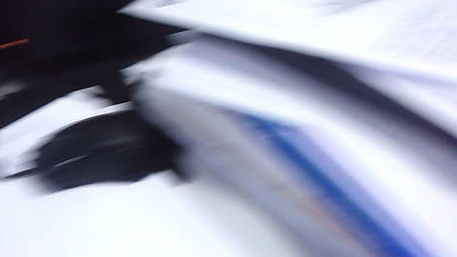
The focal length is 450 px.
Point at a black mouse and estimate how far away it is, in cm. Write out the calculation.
Location: (112, 147)
Edge pixels: (36, 163), (168, 139)
Size in pixels = sqrt((168 - 36)**2 + (163 - 139)**2) = 134 px
Real size ~ 10.3 cm
Depth = focal length * real size / size in pixels = 450 * 10.3 / 134 = 34.6 cm
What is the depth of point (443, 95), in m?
0.190
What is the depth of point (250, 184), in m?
0.318
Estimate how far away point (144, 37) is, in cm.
49.5
